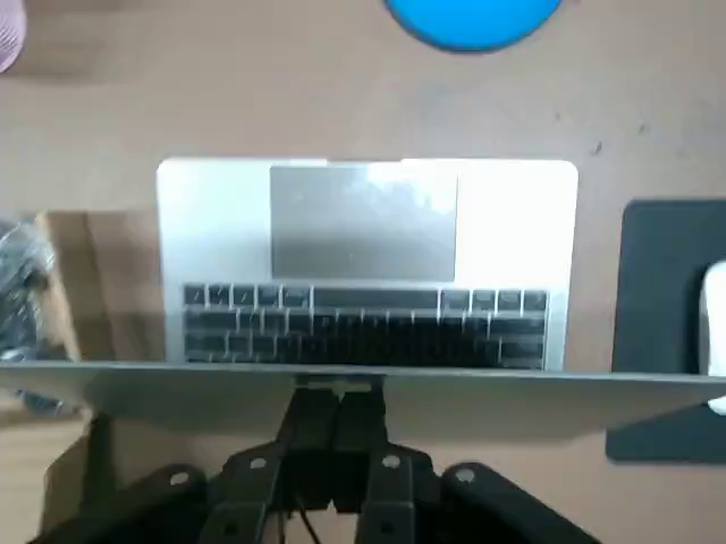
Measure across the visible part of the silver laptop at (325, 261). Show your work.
True span ≈ 30.4 cm
Opposite edges: (162, 259), (569, 265)
Apparent span = sqrt((569 - 162)^2 + (265 - 259)^2) = 407 px
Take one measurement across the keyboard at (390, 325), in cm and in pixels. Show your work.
True span ≈ 27.6 cm
Opposite edges: (184, 322), (546, 329)
Apparent span = sqrt((546 - 184)^2 + (329 - 322)^2) = 362 px
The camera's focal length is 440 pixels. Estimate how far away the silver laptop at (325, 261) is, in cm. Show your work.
Distance from the camera = focal length * true span / apparent span = 440 * 30.4 / 407 = 32.9 cm
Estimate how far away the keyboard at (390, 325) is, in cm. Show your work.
Distance from the camera = focal length * true span / apparent span = 440 * 27.6 / 362 = 33.5 cm
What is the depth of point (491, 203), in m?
0.316
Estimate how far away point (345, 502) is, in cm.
11.4
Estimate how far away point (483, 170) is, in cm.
31.4
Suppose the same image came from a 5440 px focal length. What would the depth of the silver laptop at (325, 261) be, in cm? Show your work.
Distance from the camera = focal length * true span / apparent span = 5440 * 30.4 / 407 = 406.3 cm
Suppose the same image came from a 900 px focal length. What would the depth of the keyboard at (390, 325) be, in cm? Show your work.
Distance from the camera = focal length * true span / apparent span = 900 * 27.6 / 362 = 68.6 cm
